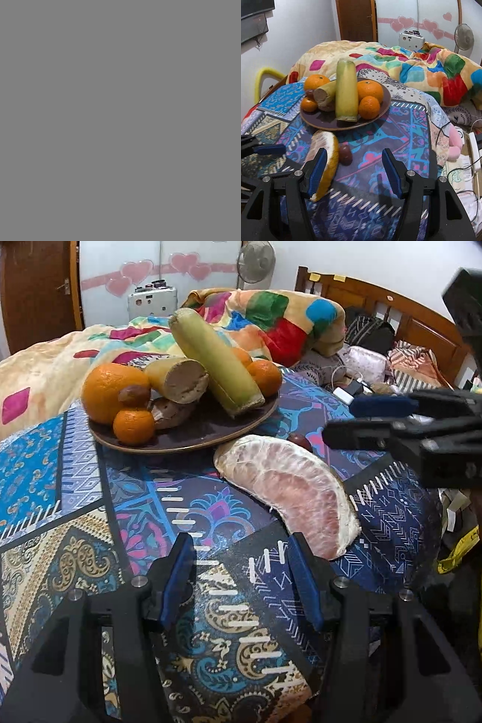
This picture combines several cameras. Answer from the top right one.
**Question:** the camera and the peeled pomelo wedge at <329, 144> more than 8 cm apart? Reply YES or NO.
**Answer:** YES.

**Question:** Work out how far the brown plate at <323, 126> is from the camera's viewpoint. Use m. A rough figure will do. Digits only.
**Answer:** 0.18

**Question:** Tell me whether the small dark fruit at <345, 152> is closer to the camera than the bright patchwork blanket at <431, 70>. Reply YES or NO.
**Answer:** YES.

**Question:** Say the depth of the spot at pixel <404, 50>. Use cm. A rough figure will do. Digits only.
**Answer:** 80

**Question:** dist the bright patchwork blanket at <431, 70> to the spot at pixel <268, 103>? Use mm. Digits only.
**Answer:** 716

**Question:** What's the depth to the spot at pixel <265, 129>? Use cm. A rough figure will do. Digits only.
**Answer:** 21

